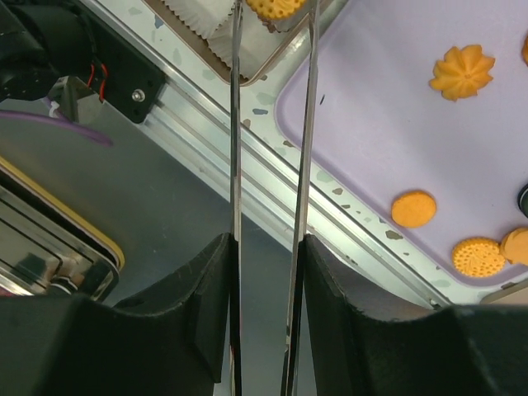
Q1. Is nudging the orange cookie near (415, 208) to the right in the camera frame the way to close the gap between it and the gripper?
A1. no

Q2. A vertical line starts at the photo's centre and slides sideways. To reach a side edge without ever crossing the orange cookie near (415, 208), which way should it slide, left or right?
A2. left

